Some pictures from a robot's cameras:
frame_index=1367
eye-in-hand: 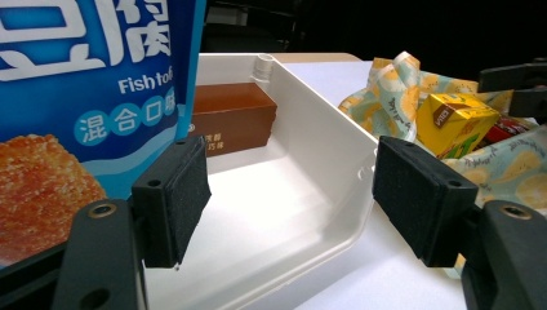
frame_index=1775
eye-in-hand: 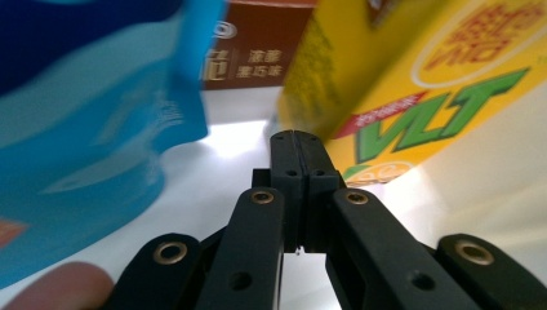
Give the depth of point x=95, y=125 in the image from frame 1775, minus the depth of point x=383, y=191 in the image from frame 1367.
-3.6 centimeters
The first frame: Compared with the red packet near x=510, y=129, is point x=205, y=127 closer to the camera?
Yes
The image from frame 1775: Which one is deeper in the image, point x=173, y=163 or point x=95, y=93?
Point x=173, y=163
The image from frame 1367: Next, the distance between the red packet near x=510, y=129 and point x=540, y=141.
5.7 centimeters
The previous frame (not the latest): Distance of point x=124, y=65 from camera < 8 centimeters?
No
